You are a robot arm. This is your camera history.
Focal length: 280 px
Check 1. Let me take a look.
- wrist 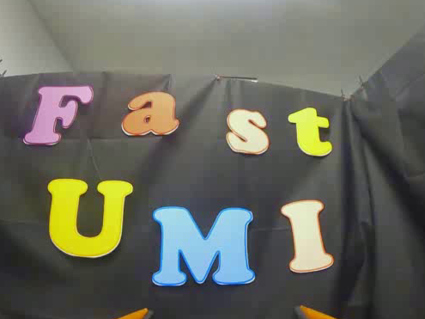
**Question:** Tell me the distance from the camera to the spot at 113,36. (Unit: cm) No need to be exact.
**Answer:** 227

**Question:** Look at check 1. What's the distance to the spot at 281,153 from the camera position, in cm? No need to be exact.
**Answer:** 116

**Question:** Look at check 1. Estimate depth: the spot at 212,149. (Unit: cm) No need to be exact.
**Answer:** 112

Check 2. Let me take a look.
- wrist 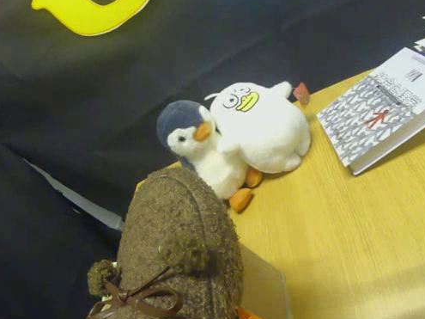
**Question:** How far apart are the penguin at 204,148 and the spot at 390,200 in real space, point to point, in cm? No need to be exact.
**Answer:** 31

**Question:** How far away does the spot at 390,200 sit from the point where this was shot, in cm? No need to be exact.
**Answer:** 35

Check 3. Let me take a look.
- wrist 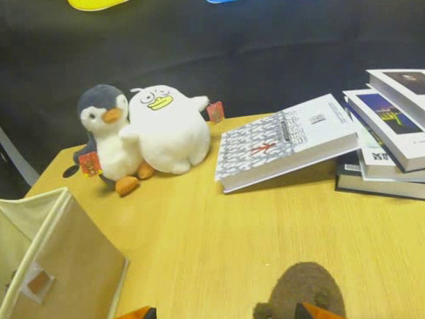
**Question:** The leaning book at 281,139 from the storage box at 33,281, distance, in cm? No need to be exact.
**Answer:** 44

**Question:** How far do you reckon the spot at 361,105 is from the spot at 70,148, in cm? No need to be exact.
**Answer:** 90

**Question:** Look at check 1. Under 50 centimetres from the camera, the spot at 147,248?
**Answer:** no

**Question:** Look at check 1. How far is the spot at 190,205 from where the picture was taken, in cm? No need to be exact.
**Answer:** 100

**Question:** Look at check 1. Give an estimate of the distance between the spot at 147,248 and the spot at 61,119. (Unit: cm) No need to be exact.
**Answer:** 73

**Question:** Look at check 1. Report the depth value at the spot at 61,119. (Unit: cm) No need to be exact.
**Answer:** 110

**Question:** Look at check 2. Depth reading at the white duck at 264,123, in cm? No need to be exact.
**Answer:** 47

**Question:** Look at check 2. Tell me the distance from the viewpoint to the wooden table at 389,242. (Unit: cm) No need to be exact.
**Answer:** 31

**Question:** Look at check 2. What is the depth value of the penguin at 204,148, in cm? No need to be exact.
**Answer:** 48

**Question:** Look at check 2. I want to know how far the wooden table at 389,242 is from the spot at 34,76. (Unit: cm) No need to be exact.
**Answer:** 98

